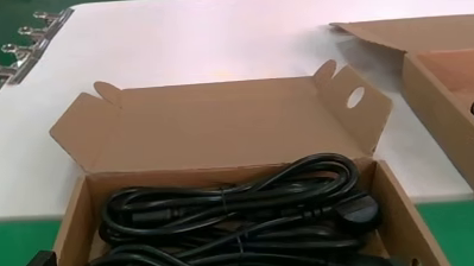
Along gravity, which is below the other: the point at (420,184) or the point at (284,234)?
point at (420,184)

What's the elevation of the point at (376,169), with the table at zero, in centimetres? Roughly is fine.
4

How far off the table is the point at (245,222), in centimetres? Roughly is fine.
2

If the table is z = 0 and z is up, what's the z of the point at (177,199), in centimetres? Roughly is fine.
3

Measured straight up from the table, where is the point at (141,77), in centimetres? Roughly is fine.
0

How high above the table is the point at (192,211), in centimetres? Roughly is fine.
3

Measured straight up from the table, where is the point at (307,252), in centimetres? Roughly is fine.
2

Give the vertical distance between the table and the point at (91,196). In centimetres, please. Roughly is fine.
3

